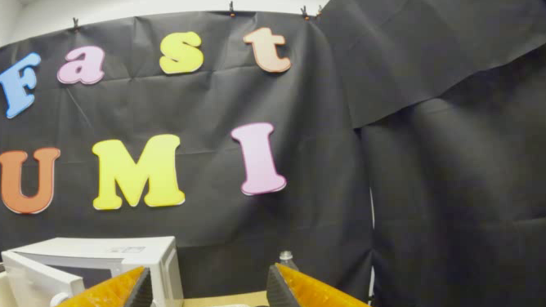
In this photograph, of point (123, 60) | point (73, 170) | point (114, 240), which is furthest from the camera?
point (123, 60)

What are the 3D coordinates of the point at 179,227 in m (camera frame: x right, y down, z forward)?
(-0.319, 0.296, 0.837)

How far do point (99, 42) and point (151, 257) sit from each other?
1.096m

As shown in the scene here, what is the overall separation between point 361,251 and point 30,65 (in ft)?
5.574

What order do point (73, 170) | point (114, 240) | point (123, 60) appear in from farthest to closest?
1. point (123, 60)
2. point (73, 170)
3. point (114, 240)

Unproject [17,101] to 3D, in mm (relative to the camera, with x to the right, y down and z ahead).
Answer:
(-1043, -284, 680)

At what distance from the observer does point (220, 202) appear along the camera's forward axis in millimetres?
890

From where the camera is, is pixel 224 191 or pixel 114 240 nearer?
pixel 114 240

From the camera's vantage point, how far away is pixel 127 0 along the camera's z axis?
3.893 ft

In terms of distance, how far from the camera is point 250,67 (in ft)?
3.419

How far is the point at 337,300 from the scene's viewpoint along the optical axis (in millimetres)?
107

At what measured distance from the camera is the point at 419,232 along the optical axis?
0.714m

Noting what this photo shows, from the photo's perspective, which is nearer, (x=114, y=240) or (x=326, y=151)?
(x=114, y=240)

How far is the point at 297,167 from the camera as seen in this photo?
0.988m

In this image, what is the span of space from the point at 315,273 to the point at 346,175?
0.439 metres

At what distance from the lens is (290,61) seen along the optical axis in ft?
3.562

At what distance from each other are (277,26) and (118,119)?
884 mm

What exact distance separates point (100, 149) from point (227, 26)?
85.5cm

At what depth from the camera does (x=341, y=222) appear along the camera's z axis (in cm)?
93.7

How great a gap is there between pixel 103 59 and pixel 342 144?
1.085 m

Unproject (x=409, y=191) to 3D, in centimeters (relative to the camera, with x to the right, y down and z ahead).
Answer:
(46.4, 12.9, 77.4)

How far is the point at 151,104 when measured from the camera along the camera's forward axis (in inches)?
36.33

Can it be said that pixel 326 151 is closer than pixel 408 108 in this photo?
No
